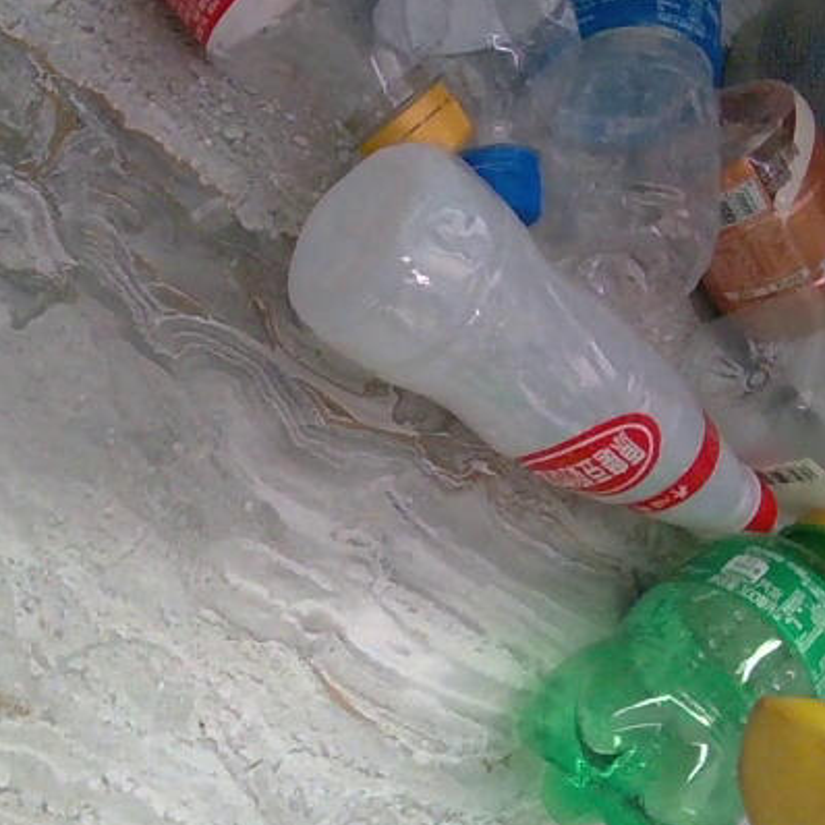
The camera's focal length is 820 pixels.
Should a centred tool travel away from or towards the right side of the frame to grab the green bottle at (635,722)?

towards

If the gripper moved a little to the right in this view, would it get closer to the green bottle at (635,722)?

yes

